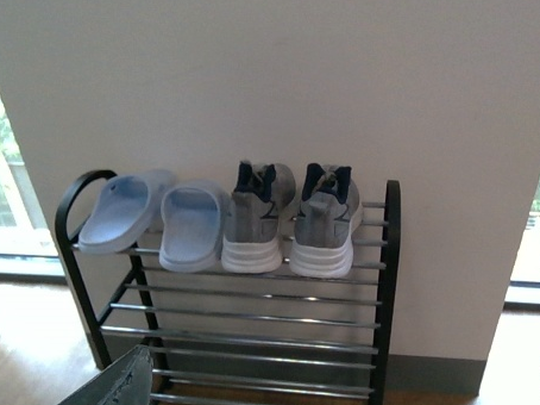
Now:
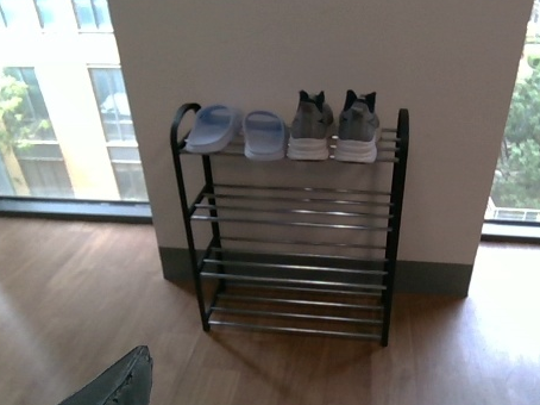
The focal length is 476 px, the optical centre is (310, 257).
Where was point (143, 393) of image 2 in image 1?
on the gripper
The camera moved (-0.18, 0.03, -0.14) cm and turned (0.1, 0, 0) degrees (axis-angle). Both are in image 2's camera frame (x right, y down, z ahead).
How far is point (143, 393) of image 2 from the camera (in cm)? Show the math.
Same point in image 1: it moves with the camera, so can't triangulate
Depth ~ 9.4 cm
